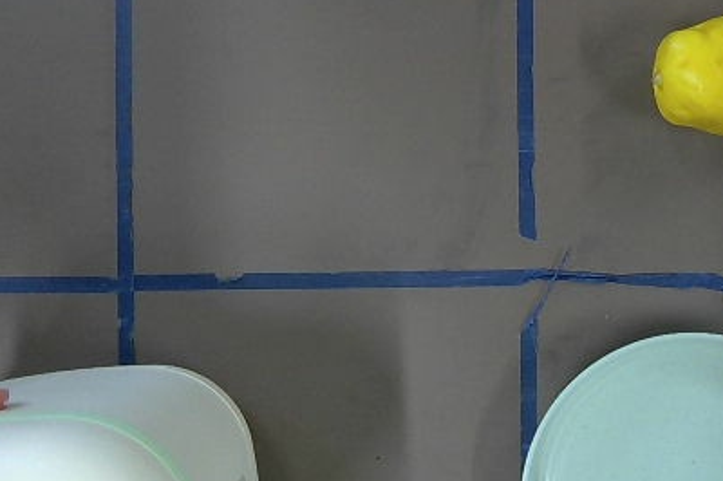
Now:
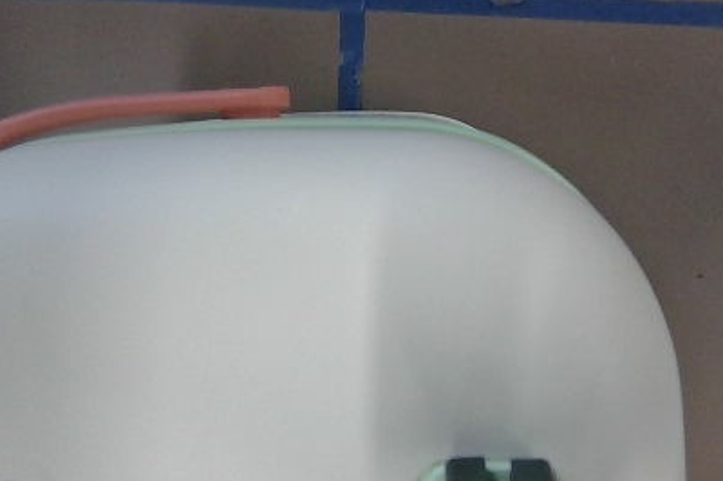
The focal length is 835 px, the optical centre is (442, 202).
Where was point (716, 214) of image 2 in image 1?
[384, 414]
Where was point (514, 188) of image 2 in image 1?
[101, 455]
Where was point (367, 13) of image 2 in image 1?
[136, 293]
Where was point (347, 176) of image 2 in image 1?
[12, 453]
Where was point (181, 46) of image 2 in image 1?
[13, 321]
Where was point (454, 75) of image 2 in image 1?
[196, 330]
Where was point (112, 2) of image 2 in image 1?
out of view
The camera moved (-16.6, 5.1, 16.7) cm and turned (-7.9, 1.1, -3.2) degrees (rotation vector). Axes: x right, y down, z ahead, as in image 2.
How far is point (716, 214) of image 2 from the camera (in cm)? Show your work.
Match in image 1: (384, 414)
Lens distortion: small
Without the rotation = (384, 414) rotated by (7.9, -1.1, 3.2) degrees = (361, 291)
Shift in x = 361 − 716 = -355 px
Pixels from centre = 361 − 442 = -81 px
Depth = (focal length × move right − pixels from centre × move ahead) ÷ shift = (835 × (-16.6) − (-81) × 16.7) ÷ (-355) = (-13861 − (-1352.7)) ÷ (-355) = -12508.3 ÷ (-355) = 35.2 cm
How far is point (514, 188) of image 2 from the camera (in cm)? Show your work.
Match in image 1: (101, 455)
Lens distortion: small
Without the rotation = (101, 455) rotated by (7.9, -1.1, 3.2) degrees = (82, 316)
Shift in x = 82 − 514 = -432 px
Pixels from centre = 82 − 442 = -360 px
Depth = (focal length × move right − pixels from centre × move ahead) ÷ shift = (835 × (-16.6) − (-360) × 16.7) ÷ (-432) = (-13861 − (-6012)) ÷ (-432) = -7849 ÷ (-432) = 18.2 cm
